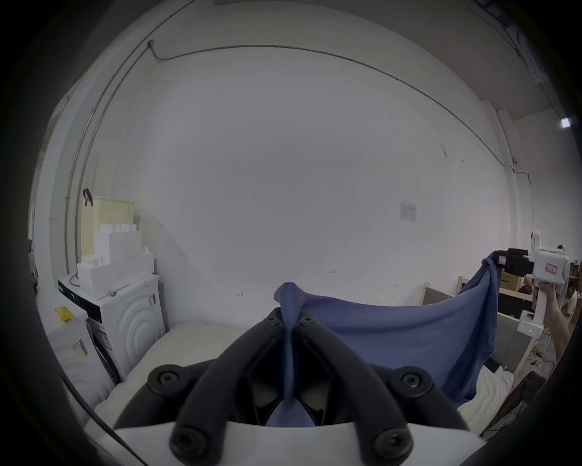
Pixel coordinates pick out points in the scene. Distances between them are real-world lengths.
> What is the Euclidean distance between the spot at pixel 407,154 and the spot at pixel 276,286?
64.2 inches.
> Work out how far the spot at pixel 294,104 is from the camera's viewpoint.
44.6 inches.
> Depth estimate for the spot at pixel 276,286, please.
45.5 inches.
